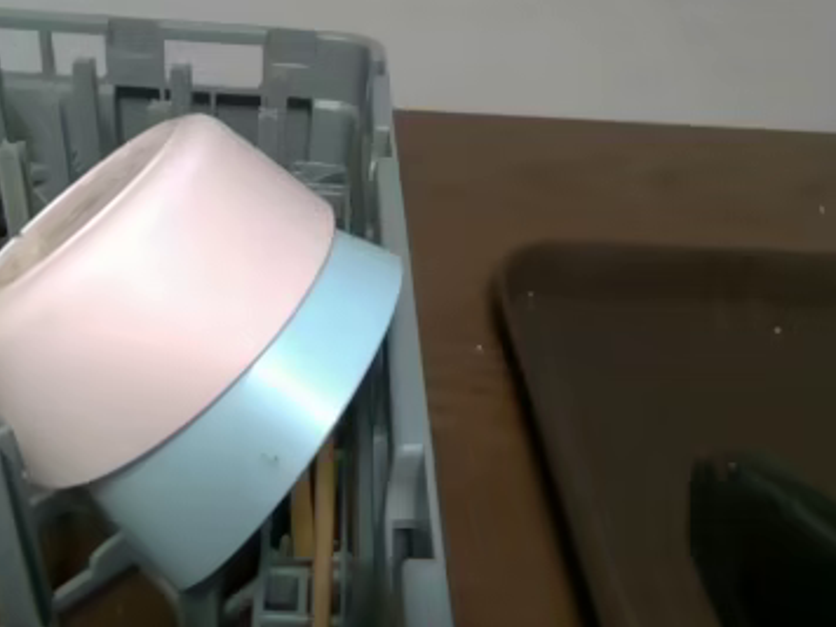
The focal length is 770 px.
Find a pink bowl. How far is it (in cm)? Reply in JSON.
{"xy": [130, 306], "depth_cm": 18.0}
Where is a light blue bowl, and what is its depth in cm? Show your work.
Pixel: (191, 499)
Edges: (135, 546), (400, 276)
Span in pixels = sqrt((400 - 135)^2 + (546 - 276)^2) = 378 px
True span: about 10.0 cm
Depth = focal length * true span / span in pixels = 770 * 10.0 / 378 = 20.4 cm
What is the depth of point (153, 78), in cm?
47.4
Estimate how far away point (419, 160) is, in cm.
54.9
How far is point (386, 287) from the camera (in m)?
0.211
